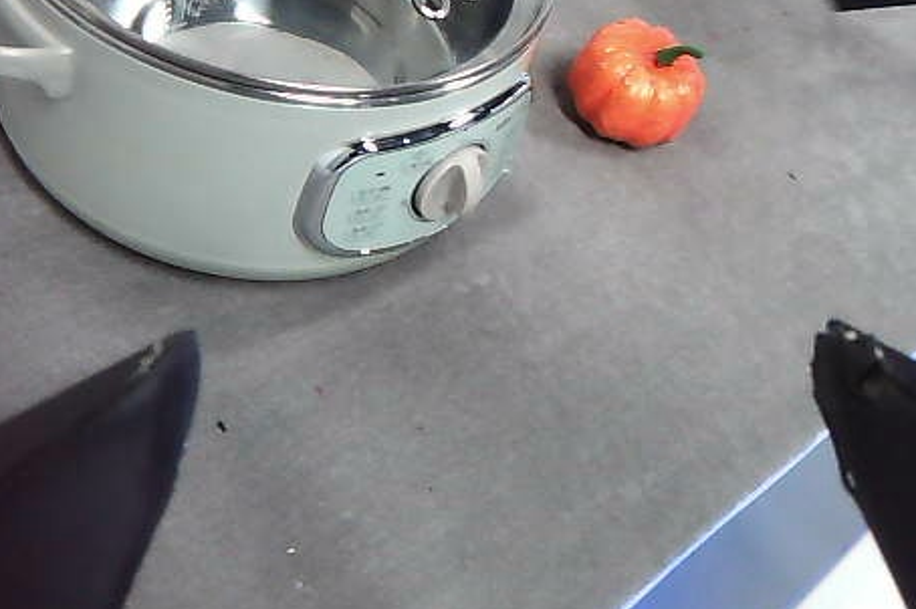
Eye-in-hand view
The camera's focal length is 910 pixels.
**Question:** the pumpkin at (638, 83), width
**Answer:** 3.1 inches

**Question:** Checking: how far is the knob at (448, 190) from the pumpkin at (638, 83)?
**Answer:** 7.6 inches

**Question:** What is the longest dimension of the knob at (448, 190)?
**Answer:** 1.5 inches

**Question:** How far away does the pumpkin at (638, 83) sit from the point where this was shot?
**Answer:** 21.3 inches

